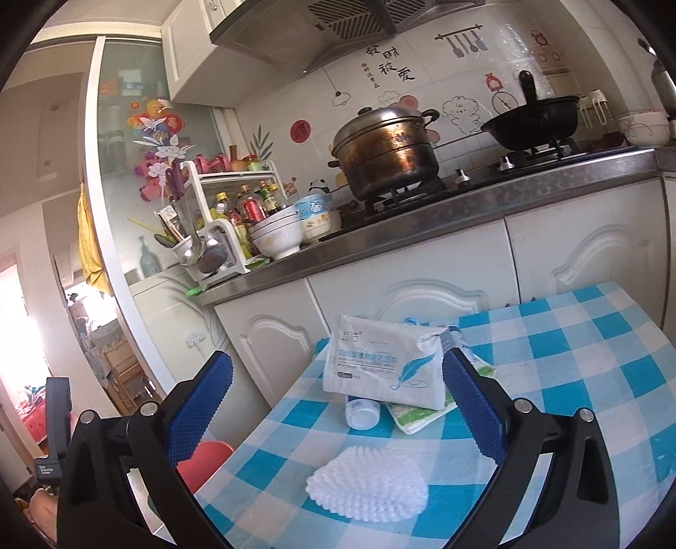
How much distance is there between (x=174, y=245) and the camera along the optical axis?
2.057ft

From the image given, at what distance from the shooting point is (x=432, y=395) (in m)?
0.24

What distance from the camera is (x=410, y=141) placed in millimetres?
540

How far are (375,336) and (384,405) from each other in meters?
0.10

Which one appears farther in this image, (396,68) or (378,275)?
(396,68)

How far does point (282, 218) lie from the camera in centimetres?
58.2

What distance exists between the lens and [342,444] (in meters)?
0.26

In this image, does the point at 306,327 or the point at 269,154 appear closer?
the point at 306,327

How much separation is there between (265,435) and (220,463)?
11.26 inches

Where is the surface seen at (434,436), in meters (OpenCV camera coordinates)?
(0.099, 0.165, 0.224)

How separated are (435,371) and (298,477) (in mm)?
193

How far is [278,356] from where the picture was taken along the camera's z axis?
71.0cm

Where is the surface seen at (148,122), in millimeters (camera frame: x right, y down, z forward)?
(-757, -623, 678)

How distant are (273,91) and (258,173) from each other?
1.625 feet

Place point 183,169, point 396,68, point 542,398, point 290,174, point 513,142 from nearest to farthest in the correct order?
point 542,398 → point 513,142 → point 183,169 → point 396,68 → point 290,174

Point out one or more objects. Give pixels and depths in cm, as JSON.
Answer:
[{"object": "wok", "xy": [532, 123], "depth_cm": 37.2}, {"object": "packet", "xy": [380, 363], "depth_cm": 27.6}, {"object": "utensil rack", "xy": [233, 241], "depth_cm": 61.8}, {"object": "bucket", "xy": [203, 460], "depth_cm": 42.5}, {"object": "large pot", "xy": [385, 152], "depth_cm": 54.7}]

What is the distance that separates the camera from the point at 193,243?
24.36 inches

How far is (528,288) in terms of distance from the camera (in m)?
0.37
